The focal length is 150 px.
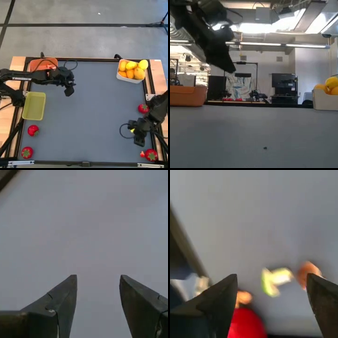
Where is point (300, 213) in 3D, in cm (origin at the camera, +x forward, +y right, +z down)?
(13.7, 4.3, -3.7)

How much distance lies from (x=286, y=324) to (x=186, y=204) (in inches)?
8.03

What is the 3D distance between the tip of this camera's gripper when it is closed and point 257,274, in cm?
8.3

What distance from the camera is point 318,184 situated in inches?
4.79

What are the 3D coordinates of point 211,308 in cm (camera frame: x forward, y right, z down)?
(6.3, -1.7, 2.2)

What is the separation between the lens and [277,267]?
172 millimetres

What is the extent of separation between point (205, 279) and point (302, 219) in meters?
0.17

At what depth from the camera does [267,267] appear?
0.588 feet

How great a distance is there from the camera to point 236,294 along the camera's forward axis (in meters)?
0.10

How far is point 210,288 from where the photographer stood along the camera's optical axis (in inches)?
3.14

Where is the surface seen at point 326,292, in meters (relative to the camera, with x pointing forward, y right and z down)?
(0.080, 0.039, 0.021)

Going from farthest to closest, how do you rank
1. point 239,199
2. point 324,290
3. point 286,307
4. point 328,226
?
point 286,307
point 239,199
point 328,226
point 324,290

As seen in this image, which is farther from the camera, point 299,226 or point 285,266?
point 285,266

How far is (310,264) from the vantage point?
0.496ft

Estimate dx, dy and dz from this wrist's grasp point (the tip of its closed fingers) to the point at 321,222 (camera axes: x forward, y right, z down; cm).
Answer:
(2.3, 4.4, -4.7)

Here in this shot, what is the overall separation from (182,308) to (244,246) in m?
0.12

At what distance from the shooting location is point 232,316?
3.47 inches

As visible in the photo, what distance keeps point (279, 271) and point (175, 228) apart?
16.1 centimetres

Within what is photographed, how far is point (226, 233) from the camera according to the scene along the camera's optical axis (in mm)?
187

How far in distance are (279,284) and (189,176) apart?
164 millimetres

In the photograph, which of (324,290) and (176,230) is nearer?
(324,290)

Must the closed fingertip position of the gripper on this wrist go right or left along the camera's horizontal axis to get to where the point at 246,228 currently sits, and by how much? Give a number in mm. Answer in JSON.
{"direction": "left", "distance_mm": 24}

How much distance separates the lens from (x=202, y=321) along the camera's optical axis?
5.6 cm

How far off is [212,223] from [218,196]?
0.04 metres

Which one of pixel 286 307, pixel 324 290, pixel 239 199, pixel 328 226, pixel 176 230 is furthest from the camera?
pixel 176 230

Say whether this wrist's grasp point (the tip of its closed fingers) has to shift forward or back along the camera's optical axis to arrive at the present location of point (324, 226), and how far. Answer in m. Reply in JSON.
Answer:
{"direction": "forward", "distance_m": 0.024}
